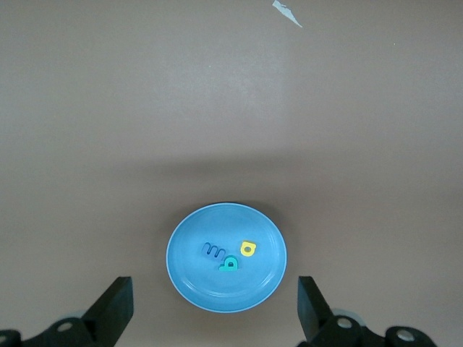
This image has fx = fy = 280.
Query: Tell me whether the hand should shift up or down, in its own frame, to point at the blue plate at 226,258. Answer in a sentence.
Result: To aim directly at the blue plate at 226,258, the end effector must shift, in its own frame, down.
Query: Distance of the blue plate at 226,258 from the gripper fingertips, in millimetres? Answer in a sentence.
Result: The distance separating the blue plate at 226,258 from the fingertips is 322 mm.
